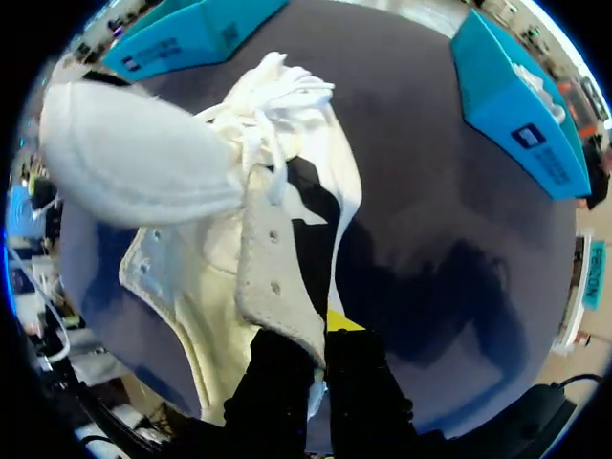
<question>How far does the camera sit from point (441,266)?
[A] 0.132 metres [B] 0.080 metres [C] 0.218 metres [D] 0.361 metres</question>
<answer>C</answer>
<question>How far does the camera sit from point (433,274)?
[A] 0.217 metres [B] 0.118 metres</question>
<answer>A</answer>
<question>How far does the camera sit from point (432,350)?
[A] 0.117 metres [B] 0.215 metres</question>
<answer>B</answer>
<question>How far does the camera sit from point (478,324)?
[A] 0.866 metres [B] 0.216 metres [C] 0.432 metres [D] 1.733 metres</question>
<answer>B</answer>
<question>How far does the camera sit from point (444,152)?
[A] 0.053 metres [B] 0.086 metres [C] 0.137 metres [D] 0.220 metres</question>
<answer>D</answer>
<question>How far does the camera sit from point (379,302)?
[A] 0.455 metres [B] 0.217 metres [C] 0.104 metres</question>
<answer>B</answer>
